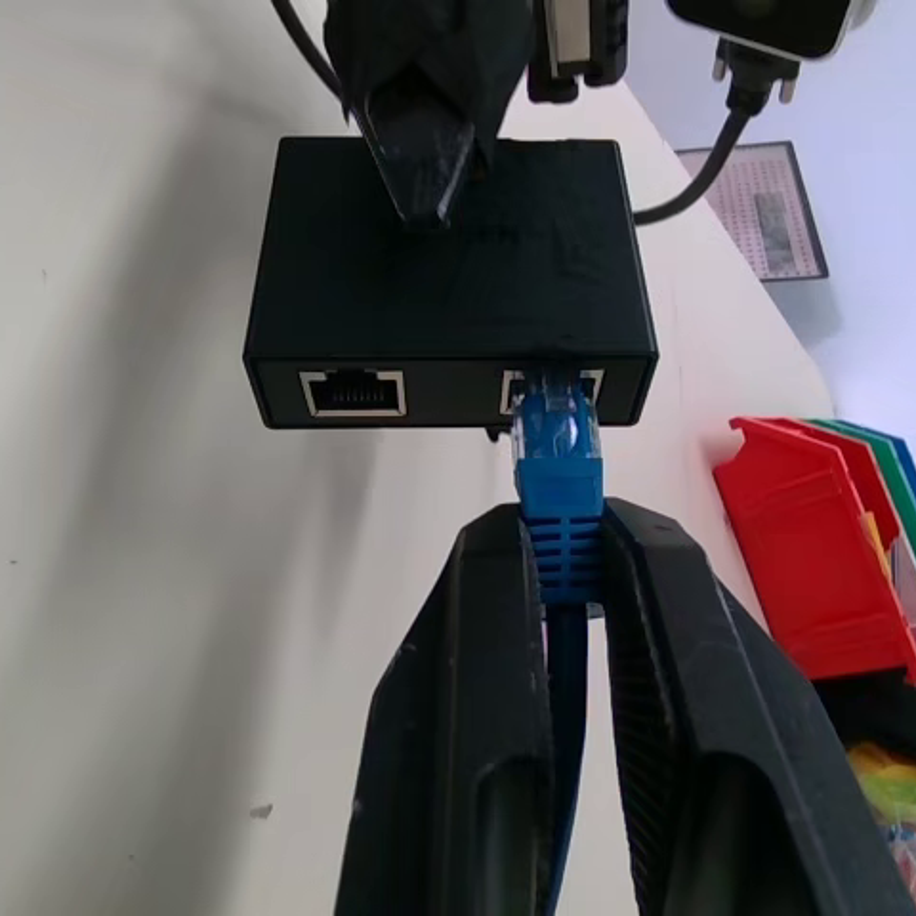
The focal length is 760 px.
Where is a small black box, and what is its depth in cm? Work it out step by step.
Pixel: (382, 325)
Edge pixels: (256, 282), (642, 282)
Size in pixels = 642 - 256 = 386 px
Actual size ~ 6.3 cm
Depth = focal length * actual size / size in pixels = 760 * 6.3 / 386 = 12.4 cm
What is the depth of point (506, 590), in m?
0.07
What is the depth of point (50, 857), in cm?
13.5
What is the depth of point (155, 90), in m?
0.23
